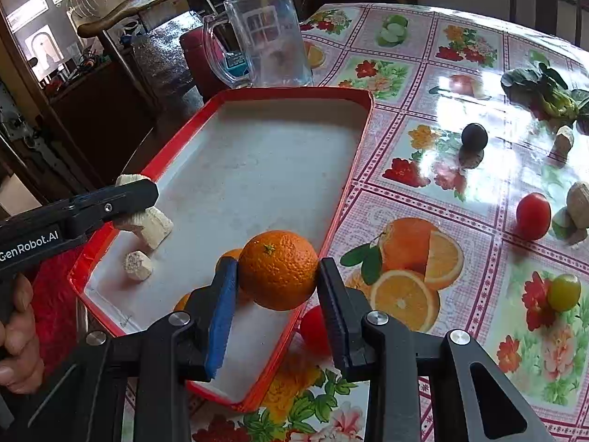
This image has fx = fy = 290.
Prompt: Estimate how far from the lens the red tomato at (313, 330) is. (Unit: inches) Round it. Reply in plain English.
Response: The red tomato at (313, 330) has a depth from the camera of 5 inches.

Prompt: Between the orange at (277, 266) and the tray, which is nearer the lens? Reply in plain English.
Response: Out of the tray and the orange at (277, 266), closest to the camera is the orange.

Prompt: How far is the red tomato at (313, 330) to the orange at (277, 266)? (Unit: inches) Round it. Reply in plain English.
Response: The estimated distance from the orange at (277, 266) to the red tomato at (313, 330) is 2 inches.

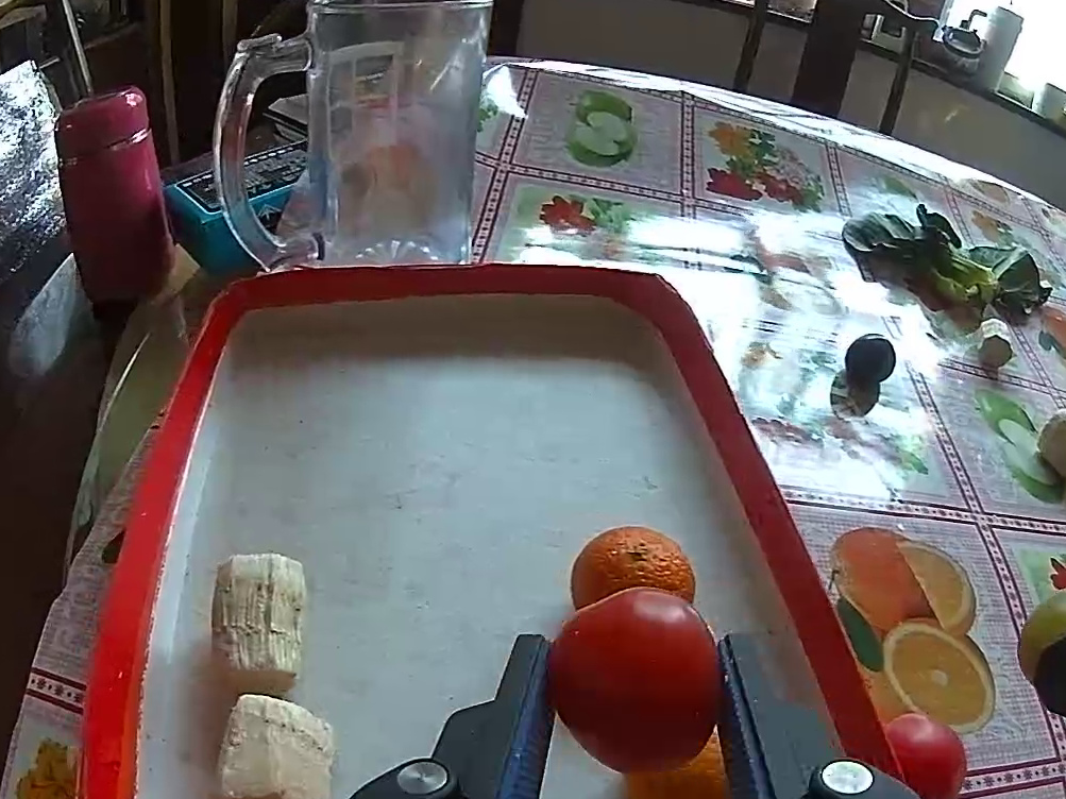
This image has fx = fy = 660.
Prompt: Estimate how far from the lens the red tomato at (631, 667) is. (Unit: inches) Round it. Reply in plain English.
Response: The red tomato at (631, 667) has a depth from the camera of 4 inches.

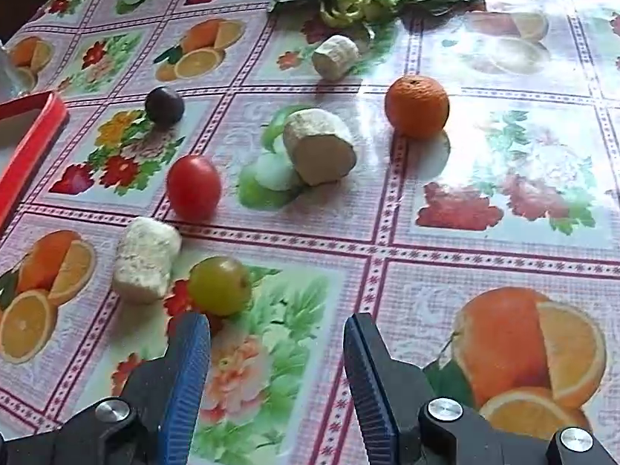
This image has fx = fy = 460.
Prompt: Estimate how far from the lens the green fruit at (220, 283) is. (Unit: inches) Round it. Reply in plain English.
Response: The green fruit at (220, 283) has a depth from the camera of 7 inches.

